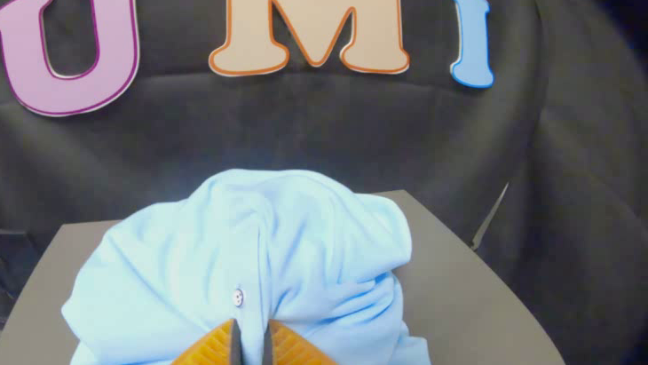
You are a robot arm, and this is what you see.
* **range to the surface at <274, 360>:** 9.2 cm
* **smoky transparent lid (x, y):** not in the image
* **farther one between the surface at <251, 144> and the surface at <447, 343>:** the surface at <251, 144>
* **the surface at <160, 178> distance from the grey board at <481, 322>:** 49.9 cm
